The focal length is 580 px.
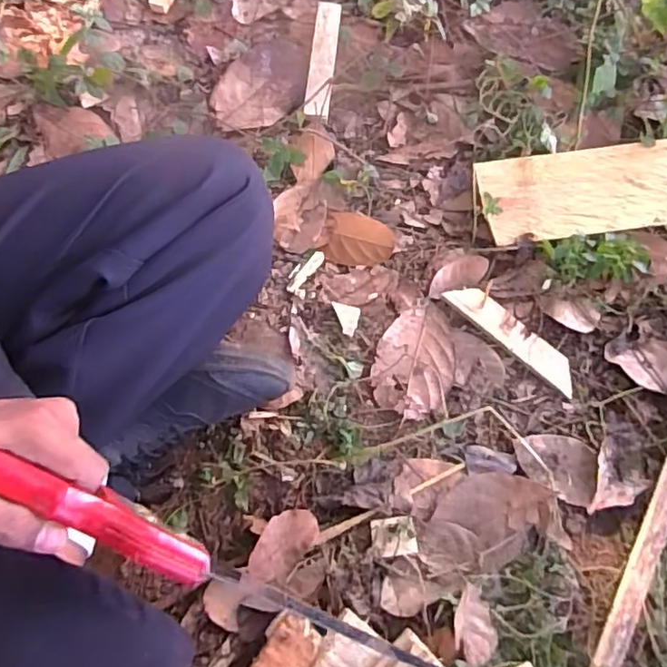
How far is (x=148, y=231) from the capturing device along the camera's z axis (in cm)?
42.0

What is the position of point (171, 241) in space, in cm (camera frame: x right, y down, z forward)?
(-11.9, -7.1, 42.7)

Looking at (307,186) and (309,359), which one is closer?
(309,359)

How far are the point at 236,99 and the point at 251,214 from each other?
34.2cm

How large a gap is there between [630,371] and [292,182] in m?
0.42

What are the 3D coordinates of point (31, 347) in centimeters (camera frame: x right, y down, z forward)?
(-21.8, 0.5, 43.0)

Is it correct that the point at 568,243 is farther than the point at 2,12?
No

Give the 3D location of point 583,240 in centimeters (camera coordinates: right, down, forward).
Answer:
(27.9, -10.9, 63.5)

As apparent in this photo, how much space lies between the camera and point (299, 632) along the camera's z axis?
51.4cm

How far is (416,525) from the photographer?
555 mm

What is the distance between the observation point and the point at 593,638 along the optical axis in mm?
530

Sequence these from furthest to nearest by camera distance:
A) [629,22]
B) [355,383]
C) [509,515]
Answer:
[629,22] > [355,383] > [509,515]

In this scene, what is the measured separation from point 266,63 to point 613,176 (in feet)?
1.51

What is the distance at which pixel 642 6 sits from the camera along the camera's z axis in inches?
25.37

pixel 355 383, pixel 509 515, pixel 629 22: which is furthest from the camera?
pixel 629 22

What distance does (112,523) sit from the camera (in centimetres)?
33.3

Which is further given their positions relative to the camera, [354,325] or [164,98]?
[164,98]

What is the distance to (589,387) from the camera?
1.980ft

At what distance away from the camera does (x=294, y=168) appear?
0.68 meters

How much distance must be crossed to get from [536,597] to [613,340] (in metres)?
0.26

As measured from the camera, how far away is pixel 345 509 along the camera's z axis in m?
0.56

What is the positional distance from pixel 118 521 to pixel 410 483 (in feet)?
0.98

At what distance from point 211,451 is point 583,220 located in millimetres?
476
